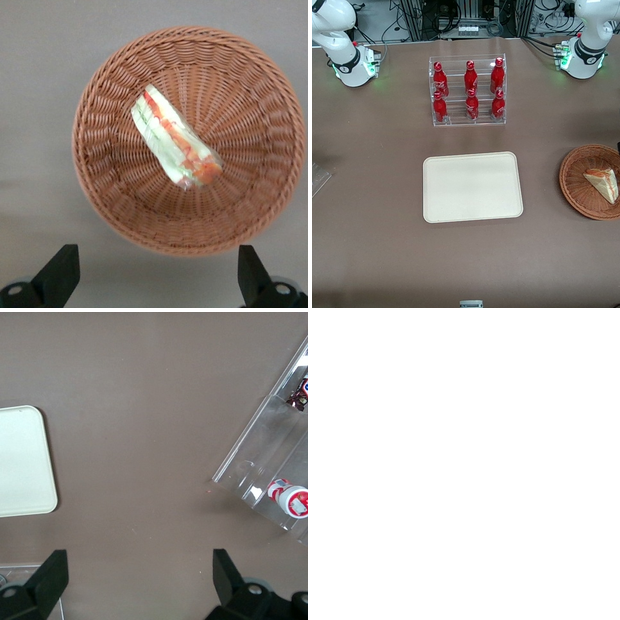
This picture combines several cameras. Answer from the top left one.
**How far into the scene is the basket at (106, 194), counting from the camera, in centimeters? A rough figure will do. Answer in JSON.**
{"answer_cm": 38}

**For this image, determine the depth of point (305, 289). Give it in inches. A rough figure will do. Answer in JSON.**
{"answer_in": 17}

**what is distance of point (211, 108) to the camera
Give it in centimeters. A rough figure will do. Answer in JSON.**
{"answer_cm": 36}

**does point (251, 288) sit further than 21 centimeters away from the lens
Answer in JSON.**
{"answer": false}

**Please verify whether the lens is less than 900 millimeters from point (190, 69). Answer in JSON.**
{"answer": true}

